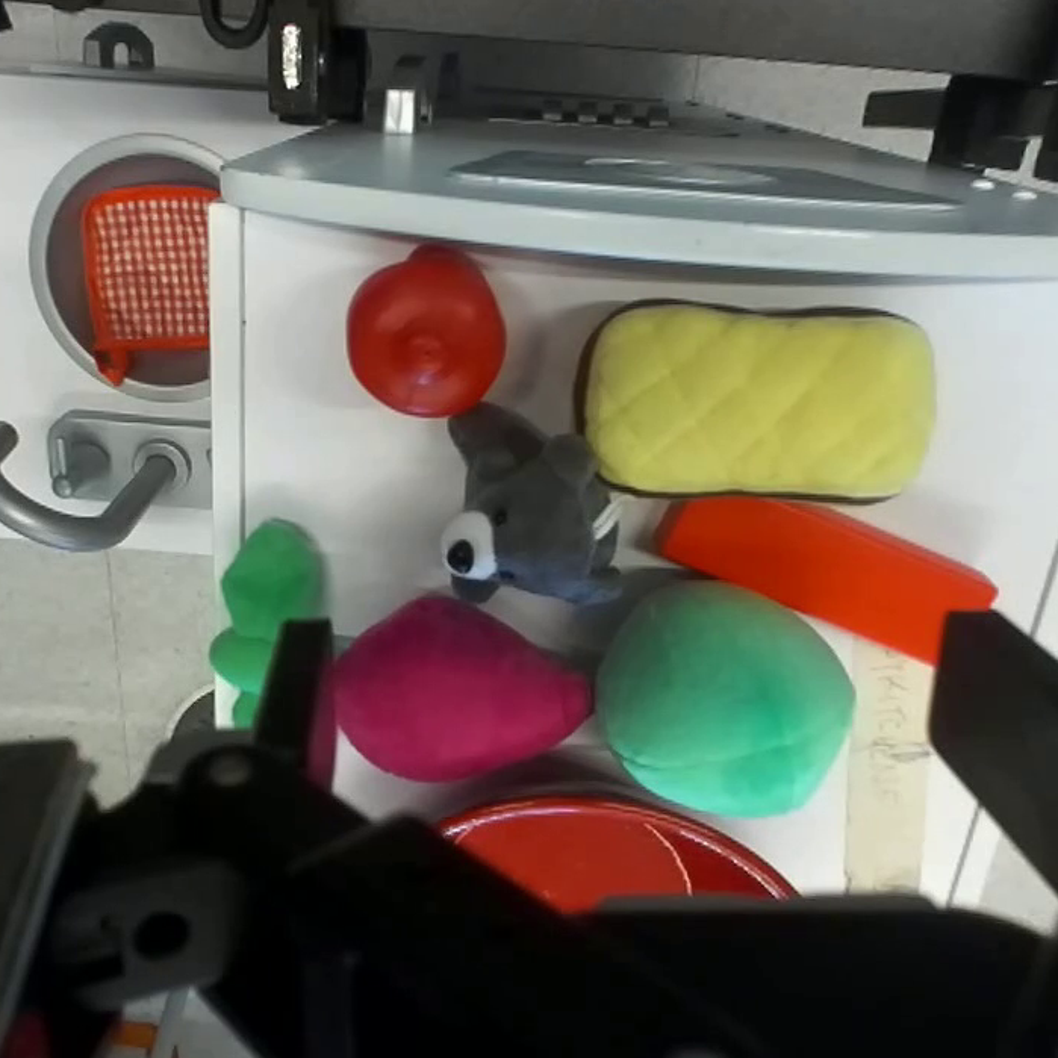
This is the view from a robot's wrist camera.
1. If my eyes are on the green plush toy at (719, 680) and I'm where the camera is, should I glance left or right to spot the pink plush at (457, 700)?
left
2. Reading the picture as a north-up map, is the grey plush at (538, 495) further south than the green plush toy?
no
3. Would the test x > width / 2 evaluate to true for the green plush toy?
yes
4. Which would survive longer if the image were gradually cropped from the right: the yellow plush at (739, 400) or the pink plush at (457, 700)?
the pink plush
5. Viewed from the camera, which direction does the yellow plush at (739, 400) move if it trades places with the grey plush at (538, 495): right or left?
left
6. If pixel rows were numbered from the bottom of the photo upward, which of the grey plush at (538, 495) or the pink plush at (457, 700) would sit on a lower-numbered row?
the pink plush
